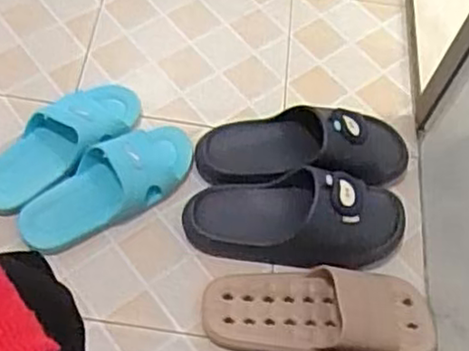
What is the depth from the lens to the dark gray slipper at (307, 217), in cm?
84.1
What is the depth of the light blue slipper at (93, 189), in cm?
88.8
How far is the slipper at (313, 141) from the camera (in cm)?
90.0
